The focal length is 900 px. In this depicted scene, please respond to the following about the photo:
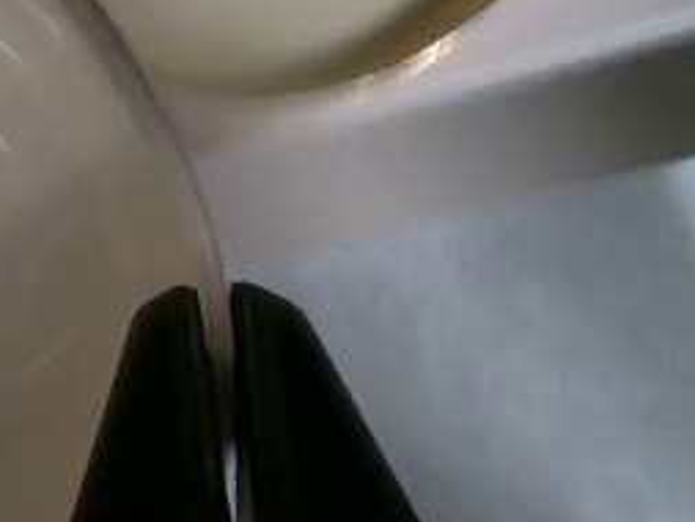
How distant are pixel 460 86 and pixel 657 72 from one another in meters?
0.306

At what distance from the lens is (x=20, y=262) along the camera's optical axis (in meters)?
0.161

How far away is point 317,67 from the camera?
0.268 metres

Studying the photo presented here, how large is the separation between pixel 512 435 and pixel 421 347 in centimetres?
8.5

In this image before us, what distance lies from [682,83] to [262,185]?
0.227 m

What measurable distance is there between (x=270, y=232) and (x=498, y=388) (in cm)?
21.3

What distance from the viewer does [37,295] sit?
0.529ft

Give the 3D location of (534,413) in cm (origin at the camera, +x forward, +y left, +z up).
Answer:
(65.5, -12.4, -10.6)

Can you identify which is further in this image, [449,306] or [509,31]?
[449,306]

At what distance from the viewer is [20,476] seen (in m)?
0.159

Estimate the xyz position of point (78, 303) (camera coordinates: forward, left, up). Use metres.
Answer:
(0.159, 0.049, -0.008)

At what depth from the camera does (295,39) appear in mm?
269

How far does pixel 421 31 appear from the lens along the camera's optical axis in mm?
262

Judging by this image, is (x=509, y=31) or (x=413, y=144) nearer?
(x=509, y=31)

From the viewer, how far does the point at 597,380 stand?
0.653 meters

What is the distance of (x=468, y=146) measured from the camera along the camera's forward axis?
0.538m

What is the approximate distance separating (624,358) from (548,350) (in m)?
0.048

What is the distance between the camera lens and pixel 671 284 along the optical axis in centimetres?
65.2

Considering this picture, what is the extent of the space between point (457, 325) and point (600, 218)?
0.116m

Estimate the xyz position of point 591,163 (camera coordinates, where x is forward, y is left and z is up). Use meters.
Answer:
(0.541, -0.129, 0.051)
